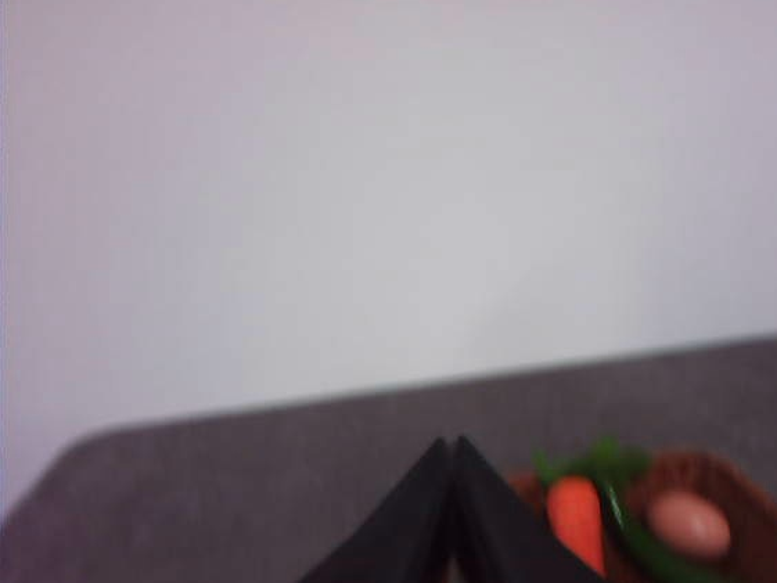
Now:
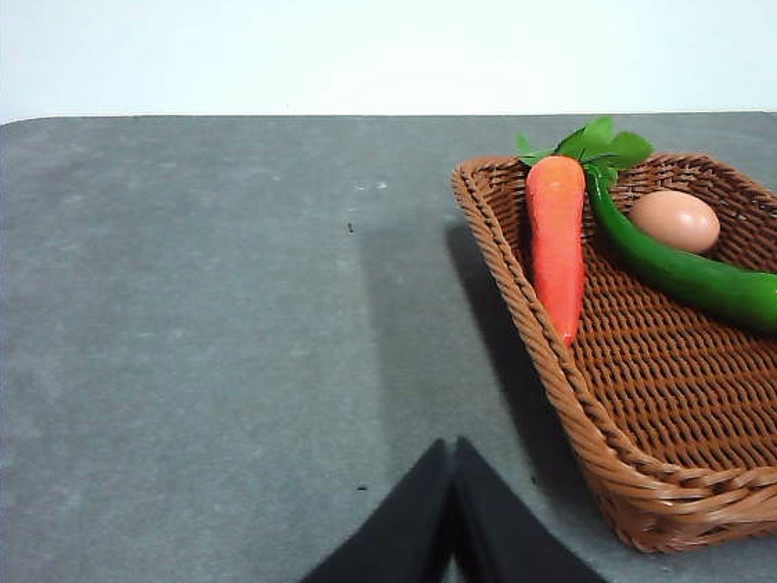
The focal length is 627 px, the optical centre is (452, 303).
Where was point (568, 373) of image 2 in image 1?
out of view
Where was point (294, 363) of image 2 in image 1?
out of view
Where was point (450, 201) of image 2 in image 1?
hidden
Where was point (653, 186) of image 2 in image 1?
[663, 484]
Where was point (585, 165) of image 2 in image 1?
[597, 479]
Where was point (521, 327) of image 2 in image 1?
out of view
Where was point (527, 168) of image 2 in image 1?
[545, 487]
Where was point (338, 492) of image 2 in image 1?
out of view
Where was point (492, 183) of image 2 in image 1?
hidden
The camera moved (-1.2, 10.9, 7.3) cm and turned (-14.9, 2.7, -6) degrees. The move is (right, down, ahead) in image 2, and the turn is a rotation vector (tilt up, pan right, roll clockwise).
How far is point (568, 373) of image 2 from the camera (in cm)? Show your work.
In image 1: out of view, so can't triangulate
Depth by eye ≈ 24.0 cm
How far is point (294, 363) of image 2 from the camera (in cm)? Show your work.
In image 1: out of view, so can't triangulate
Depth by eye ≈ 34.4 cm
